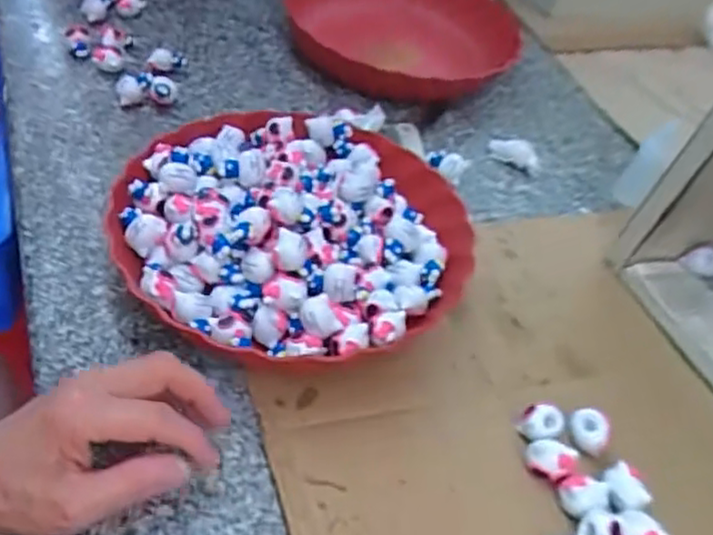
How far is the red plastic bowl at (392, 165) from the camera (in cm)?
50.7
